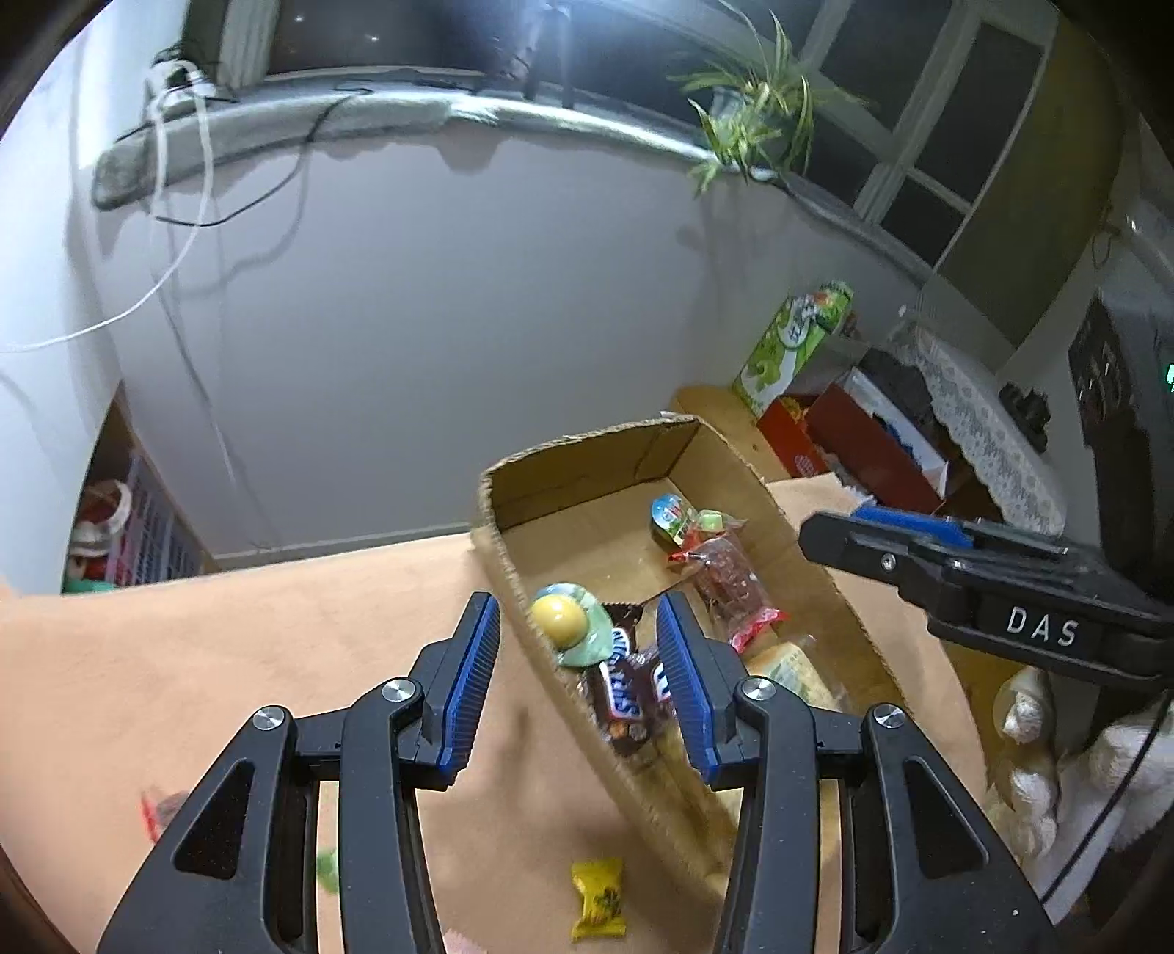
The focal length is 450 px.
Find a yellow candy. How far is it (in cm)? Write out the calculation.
Location: (560, 617)
Edge pixels: (541, 596), (580, 640)
Size in the image = √((580 - 541)² + (640 - 596)²) = 59 px
True size ≈ 3.0 cm
Distance from the camera = focal length · true size / size in the image = 450 · 3.0 / 59 = 22.9 cm
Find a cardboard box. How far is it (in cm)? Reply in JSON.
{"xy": [564, 508], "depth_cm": 28.9}
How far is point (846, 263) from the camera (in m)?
0.701
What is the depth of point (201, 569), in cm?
67.8
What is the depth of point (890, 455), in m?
0.662
